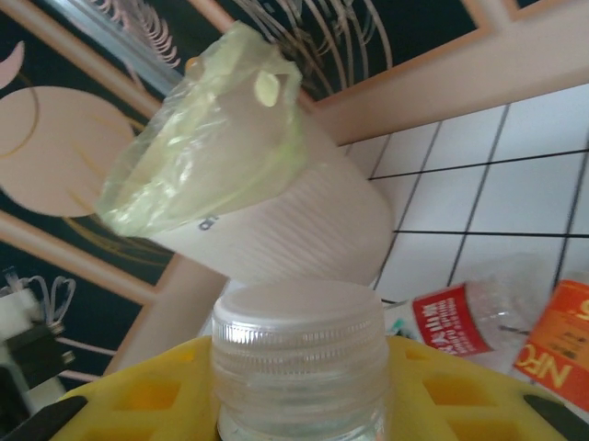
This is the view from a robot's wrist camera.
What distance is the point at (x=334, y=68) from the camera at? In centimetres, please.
Somewhere near 57.3 cm.
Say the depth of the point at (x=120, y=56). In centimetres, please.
I'd say 74.7 cm.
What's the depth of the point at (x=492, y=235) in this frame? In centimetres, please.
Approximately 39.1 cm.
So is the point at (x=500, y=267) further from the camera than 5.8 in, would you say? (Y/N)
Y
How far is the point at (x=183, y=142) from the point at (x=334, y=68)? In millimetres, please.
Best guess: 352 mm.
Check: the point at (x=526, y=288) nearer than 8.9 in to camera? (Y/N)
N
